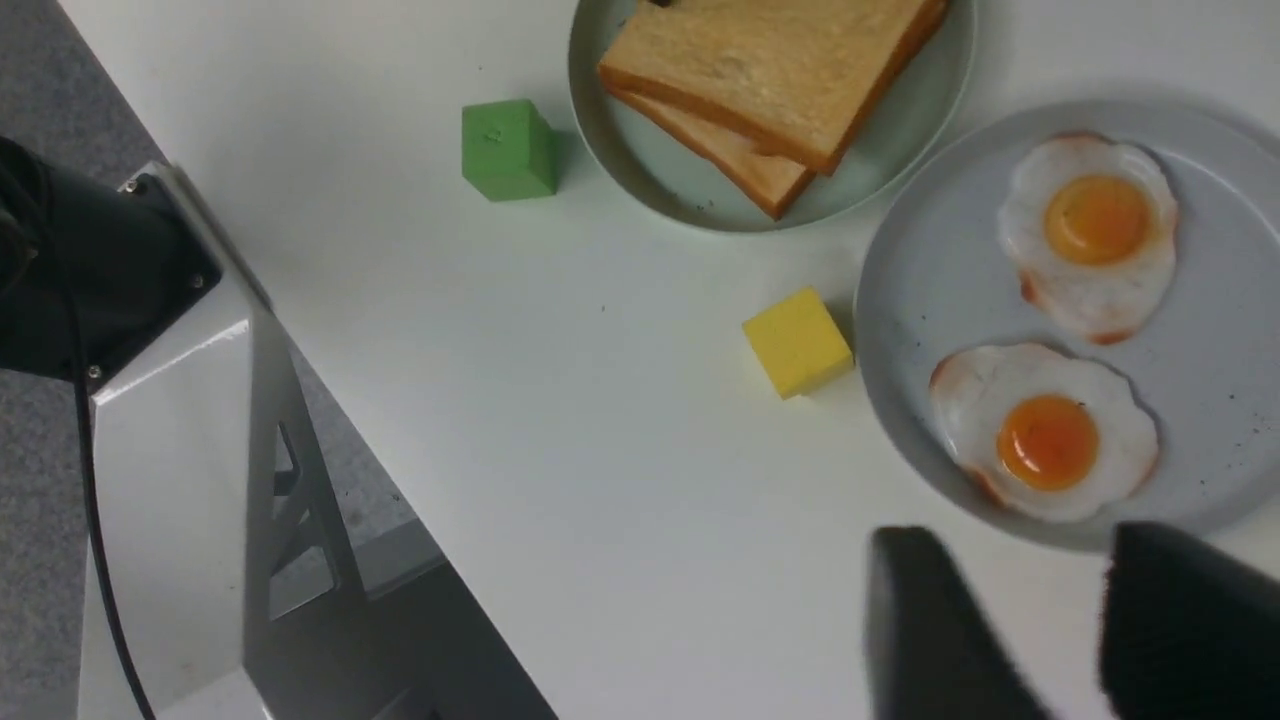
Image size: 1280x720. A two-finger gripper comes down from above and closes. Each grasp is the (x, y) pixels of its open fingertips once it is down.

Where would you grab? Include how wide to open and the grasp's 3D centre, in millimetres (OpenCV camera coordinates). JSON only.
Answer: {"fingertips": [[488, 98], [559, 215]], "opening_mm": 77, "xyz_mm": [-68, -111, 457]}

